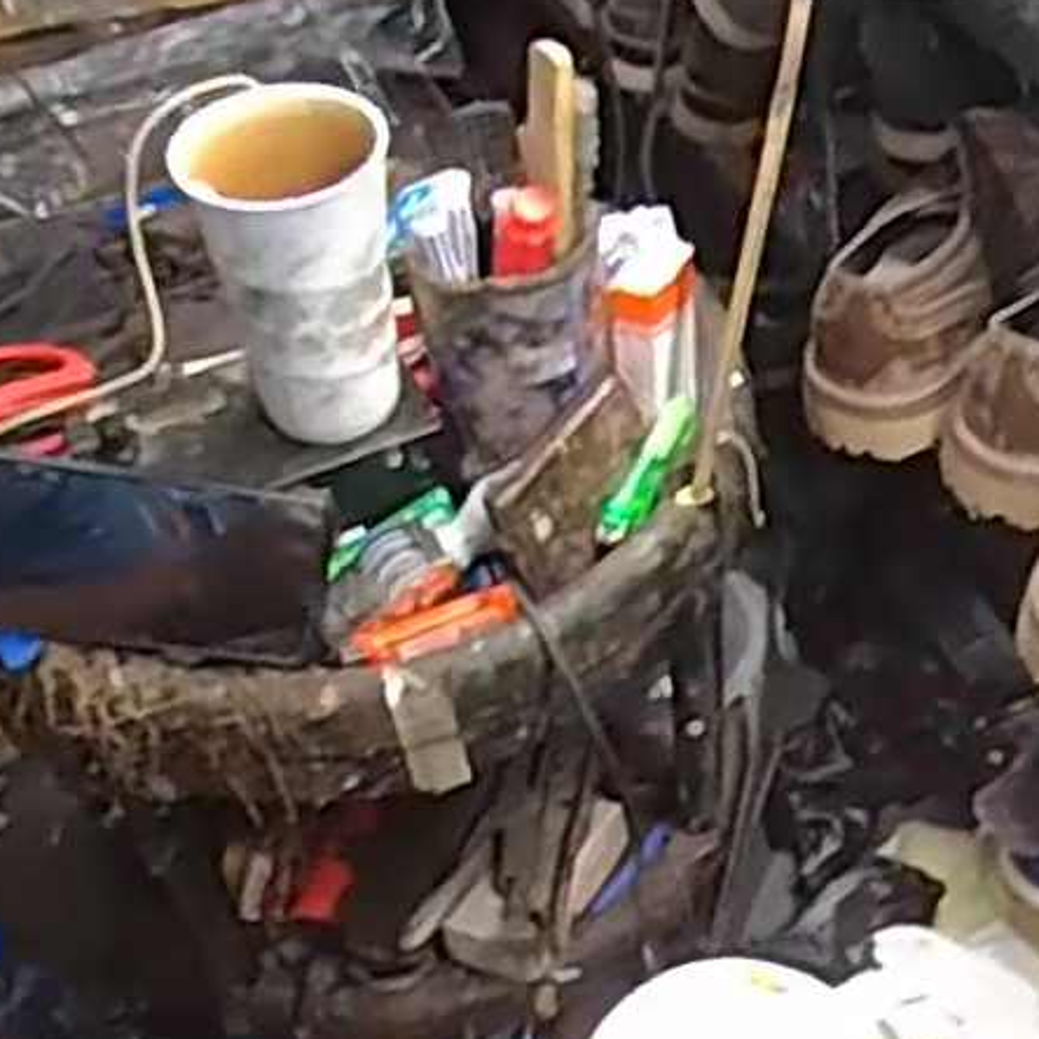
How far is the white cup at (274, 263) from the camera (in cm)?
69.3
